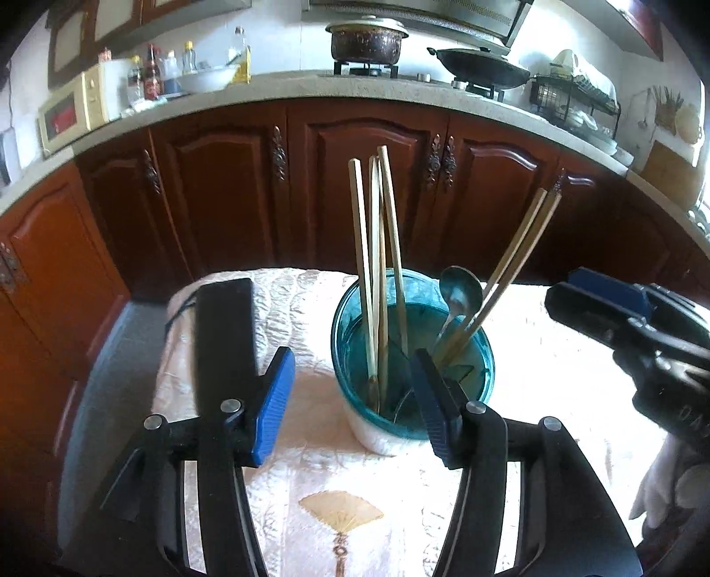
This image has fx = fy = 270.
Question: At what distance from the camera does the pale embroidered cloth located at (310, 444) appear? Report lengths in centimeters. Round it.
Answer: The pale embroidered cloth located at (310, 444) lies at roughly 23 cm from the camera.

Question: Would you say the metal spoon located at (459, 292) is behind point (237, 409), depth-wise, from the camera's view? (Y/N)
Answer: Y

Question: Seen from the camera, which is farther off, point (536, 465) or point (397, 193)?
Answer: Checking point (536, 465) against point (397, 193), the farther from the camera turns out to be point (397, 193).

